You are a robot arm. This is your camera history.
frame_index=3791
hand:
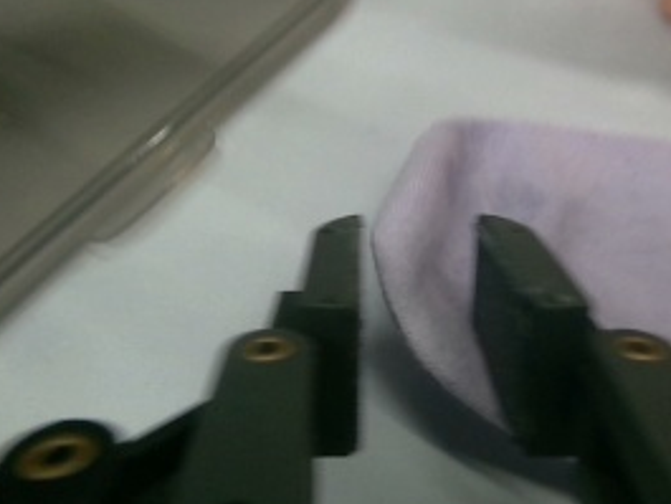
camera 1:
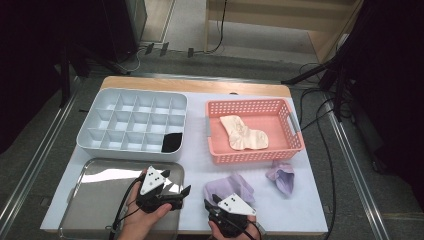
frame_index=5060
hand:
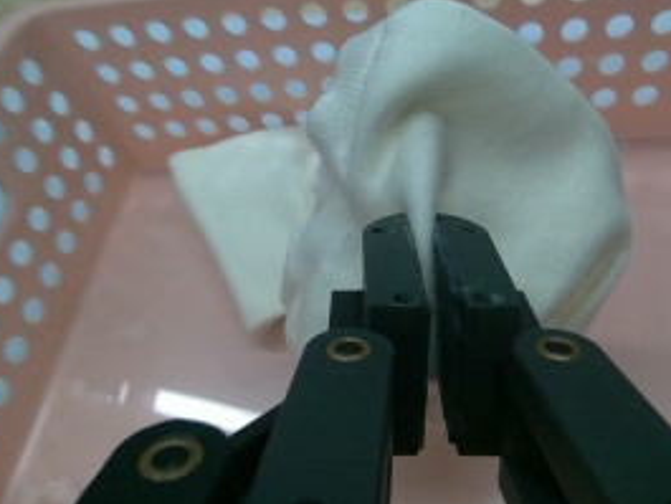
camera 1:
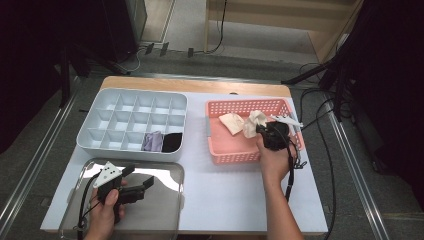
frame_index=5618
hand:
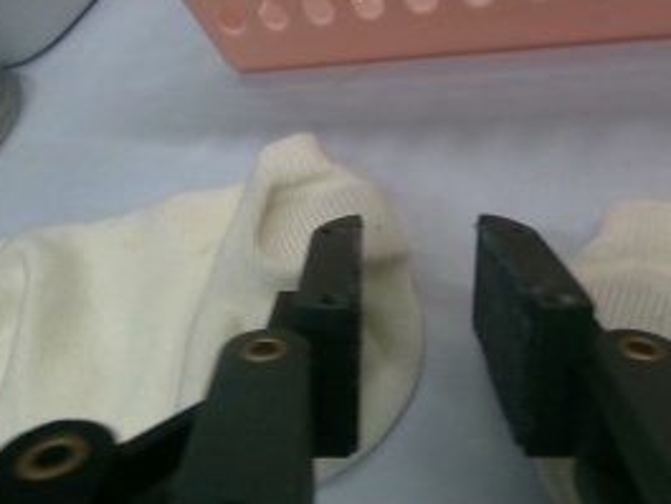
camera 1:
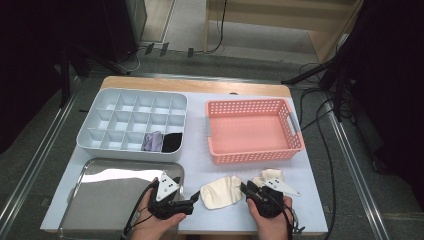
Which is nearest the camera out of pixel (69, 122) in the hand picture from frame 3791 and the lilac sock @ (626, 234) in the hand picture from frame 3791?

the lilac sock @ (626, 234) in the hand picture from frame 3791

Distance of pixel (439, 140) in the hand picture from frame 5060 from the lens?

about 0.119 m

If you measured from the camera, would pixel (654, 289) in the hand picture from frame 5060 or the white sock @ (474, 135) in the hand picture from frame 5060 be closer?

the white sock @ (474, 135) in the hand picture from frame 5060

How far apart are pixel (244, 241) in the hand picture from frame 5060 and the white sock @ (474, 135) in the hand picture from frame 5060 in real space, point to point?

about 0.106 m

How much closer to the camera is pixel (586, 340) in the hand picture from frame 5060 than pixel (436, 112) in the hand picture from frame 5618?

0.076 m

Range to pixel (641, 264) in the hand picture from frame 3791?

about 0.094 m

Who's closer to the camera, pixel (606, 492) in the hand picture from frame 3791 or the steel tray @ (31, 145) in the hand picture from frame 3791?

pixel (606, 492) in the hand picture from frame 3791

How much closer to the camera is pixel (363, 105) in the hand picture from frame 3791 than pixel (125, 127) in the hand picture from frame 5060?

0.092 m

